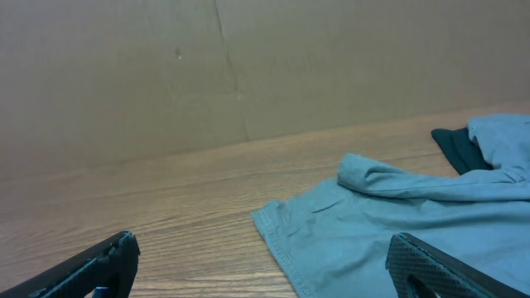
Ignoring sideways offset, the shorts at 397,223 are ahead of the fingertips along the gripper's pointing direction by 186 mm.
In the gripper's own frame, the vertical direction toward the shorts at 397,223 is down.
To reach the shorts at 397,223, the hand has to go right.
